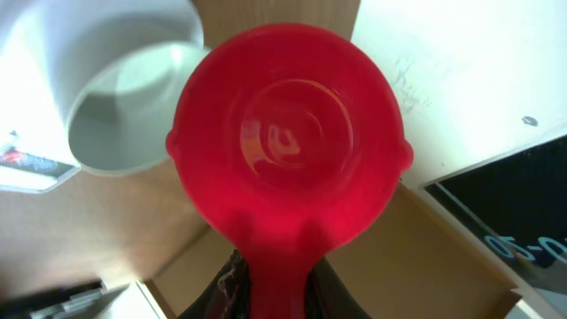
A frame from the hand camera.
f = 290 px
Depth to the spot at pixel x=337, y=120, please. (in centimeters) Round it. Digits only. 9
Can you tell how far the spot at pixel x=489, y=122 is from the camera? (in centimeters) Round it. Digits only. 49
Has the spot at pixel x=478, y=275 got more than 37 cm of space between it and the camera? Yes.
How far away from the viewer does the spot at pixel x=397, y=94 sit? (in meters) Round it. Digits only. 0.64
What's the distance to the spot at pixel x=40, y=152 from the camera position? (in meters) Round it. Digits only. 0.24
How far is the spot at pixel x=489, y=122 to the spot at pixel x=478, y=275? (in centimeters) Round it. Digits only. 62
